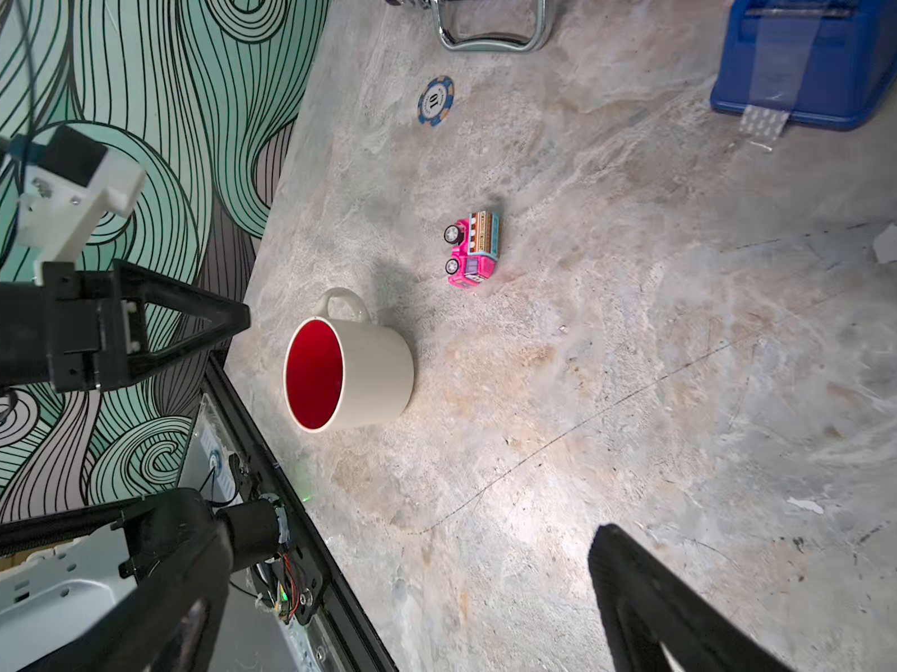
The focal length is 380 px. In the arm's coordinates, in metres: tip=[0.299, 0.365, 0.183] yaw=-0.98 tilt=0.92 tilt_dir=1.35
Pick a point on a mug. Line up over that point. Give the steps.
Mug: at (348, 367)
Where the gripper would land: (604, 463)
Offset right in the picture ≈ -0.151 m
Offset up in the picture ≈ 0.055 m
Picture right, in the arm's axes = (cos(yaw), sin(yaw)) = (cos(-0.98), sin(-0.98)) = (0.557, -0.830)
Picture up, in the arm's axes = (-sin(yaw), cos(yaw)) = (0.830, 0.557)
Move = offset right × picture right + offset up × picture up = -0.151 × (0.557, -0.830) + 0.055 × (0.830, 0.557) = (-0.038, 0.156) m
Goal = tip + move = (0.299, 0.365) + (-0.038, 0.156) = (0.261, 0.521) m
Length of the move = √((-0.038)² + 0.156²) = 0.161 m
Lined up already (within 0.02 m)? 0.161 ≥ 0.02, so no
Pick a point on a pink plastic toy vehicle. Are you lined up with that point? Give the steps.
Pink plastic toy vehicle: at (472, 234)
Where the gripper would land: (604, 463)
Offset right in the picture ≈ -0.073 m
Offset up in the picture ≈ 0.146 m
Picture right, in the arm's axes = (cos(yaw), sin(yaw)) = (cos(-0.98), sin(-0.98)) = (0.557, -0.830)
Picture up, in the arm's axes = (-sin(yaw), cos(yaw)) = (0.830, 0.557)
Move = offset right × picture right + offset up × picture up = -0.073 × (0.557, -0.830) + 0.146 × (0.830, 0.557) = (0.081, 0.142) m
Goal = tip + move = (0.299, 0.365) + (0.081, 0.142) = (0.380, 0.507) m
Length of the move = √(0.081² + 0.142²) = 0.163 m
Lined up (within 0.02 m)? 0.163 ≥ 0.02, so no
